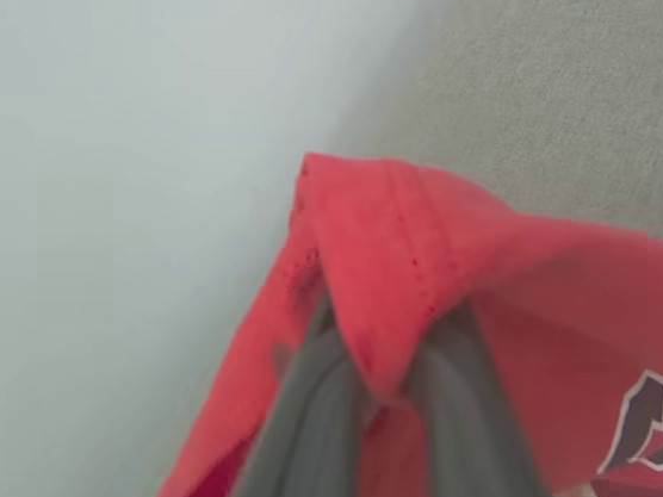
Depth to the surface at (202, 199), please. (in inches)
21.5 in
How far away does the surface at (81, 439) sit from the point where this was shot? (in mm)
541 mm
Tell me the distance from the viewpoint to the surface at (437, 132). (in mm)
423 mm
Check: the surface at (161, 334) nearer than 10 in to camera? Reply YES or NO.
NO
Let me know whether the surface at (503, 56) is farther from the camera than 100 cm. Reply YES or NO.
NO
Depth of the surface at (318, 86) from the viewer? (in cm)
59.3 cm
